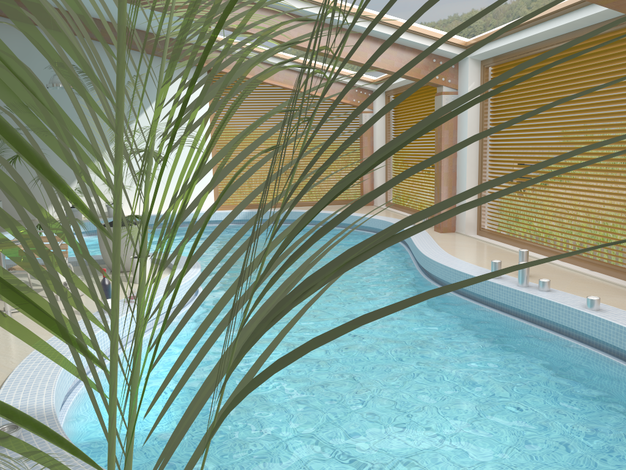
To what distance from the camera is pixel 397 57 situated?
30.7 feet

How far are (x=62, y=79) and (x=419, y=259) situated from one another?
759 cm

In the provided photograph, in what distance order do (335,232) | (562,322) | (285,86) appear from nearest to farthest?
(562,322), (335,232), (285,86)

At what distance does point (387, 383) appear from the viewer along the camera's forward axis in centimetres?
435

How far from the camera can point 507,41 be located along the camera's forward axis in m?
8.02

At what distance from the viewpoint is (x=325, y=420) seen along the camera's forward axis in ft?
12.4

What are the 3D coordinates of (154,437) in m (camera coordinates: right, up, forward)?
(-1.06, -1.35, 3.62)

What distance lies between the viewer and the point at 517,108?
28.5 feet

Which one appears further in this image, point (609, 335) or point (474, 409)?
point (609, 335)

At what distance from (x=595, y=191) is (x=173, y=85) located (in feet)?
33.9

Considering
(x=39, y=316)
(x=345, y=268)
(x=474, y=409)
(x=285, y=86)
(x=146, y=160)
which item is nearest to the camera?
(x=345, y=268)

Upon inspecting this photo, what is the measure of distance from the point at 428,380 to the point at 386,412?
2.17 ft

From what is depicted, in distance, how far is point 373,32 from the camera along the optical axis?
8.95m

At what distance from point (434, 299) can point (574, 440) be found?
3.26 meters

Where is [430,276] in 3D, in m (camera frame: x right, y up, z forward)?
(1.69, -0.60, 7.84)

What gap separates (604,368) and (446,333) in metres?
1.44

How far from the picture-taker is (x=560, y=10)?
669 cm

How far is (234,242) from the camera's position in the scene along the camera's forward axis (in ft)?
2.42

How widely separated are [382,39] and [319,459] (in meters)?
7.66

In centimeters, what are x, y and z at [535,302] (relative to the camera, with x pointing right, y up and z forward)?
(227, -68, 553)

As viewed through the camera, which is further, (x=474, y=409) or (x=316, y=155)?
(x=474, y=409)

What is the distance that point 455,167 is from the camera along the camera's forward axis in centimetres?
986

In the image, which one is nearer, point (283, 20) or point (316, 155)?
point (316, 155)
